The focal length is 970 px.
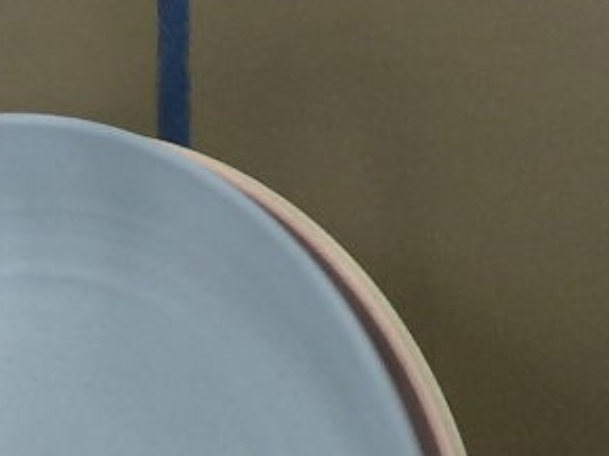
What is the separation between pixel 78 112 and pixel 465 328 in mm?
130

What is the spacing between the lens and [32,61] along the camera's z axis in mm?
296

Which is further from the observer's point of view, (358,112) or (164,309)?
(358,112)

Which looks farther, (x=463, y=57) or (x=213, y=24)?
(x=213, y=24)

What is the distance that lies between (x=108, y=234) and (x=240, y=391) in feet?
0.160

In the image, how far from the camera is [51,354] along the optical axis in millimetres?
233

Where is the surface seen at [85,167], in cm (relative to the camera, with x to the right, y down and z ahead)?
(-5.1, -1.4, 22.8)

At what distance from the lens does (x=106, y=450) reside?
8.88 inches

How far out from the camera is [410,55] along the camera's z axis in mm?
258

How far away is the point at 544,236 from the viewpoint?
9.35 inches

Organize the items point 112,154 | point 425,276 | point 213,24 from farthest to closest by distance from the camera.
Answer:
point 213,24 → point 425,276 → point 112,154

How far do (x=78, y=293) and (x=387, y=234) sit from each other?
7.8 centimetres

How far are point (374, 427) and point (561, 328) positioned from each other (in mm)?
60

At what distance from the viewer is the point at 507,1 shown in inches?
9.98

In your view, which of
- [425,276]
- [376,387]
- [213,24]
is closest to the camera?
[376,387]

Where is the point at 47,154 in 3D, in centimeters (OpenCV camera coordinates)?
(-6.0, -1.7, 22.9)

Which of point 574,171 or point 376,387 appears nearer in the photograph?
point 376,387

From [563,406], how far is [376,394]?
0.184 ft

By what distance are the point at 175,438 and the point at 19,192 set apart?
0.069 m

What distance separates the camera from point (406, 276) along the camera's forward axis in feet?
0.805

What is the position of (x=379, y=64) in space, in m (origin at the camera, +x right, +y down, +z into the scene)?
(0.020, -0.044, 0.261)

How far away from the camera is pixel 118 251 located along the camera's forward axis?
231 millimetres

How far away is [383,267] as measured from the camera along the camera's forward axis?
0.247 metres
